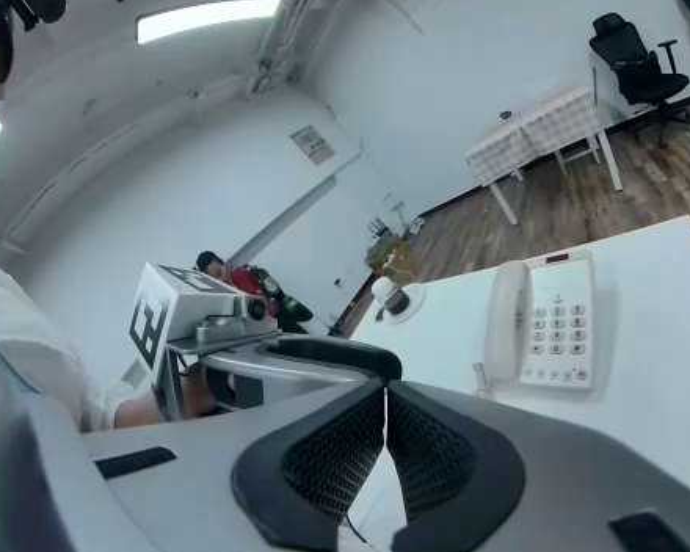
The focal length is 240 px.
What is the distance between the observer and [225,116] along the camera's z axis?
95.78 inches

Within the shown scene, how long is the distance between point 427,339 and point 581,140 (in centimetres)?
284.4

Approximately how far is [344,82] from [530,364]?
3.641 meters

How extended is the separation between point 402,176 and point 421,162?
1.299ft

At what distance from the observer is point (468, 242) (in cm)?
208.8

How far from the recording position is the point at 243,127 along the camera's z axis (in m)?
2.535

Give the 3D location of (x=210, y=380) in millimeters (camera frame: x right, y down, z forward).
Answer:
(-89, 68, 144)

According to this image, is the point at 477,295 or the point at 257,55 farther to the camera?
the point at 257,55

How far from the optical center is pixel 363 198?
3.232 m

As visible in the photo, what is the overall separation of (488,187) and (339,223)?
2.009m

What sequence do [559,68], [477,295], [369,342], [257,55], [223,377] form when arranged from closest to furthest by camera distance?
[223,377], [477,295], [369,342], [559,68], [257,55]

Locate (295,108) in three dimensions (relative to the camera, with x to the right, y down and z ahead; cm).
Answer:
(-75.5, -229.0, 288.4)

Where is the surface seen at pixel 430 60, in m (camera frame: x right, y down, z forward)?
(0.841, -2.354, 1.896)

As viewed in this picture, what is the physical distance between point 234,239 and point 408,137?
2438 mm

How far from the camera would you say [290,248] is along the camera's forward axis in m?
2.694

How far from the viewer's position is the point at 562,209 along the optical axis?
1.325 m

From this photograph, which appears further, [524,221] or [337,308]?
[337,308]

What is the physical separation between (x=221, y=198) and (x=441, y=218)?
271.4cm

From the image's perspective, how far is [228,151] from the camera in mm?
2435

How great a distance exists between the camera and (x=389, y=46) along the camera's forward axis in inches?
79.29

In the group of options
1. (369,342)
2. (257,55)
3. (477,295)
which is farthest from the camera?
(257,55)

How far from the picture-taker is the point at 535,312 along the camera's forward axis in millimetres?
285

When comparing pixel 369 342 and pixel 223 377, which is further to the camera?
pixel 369 342
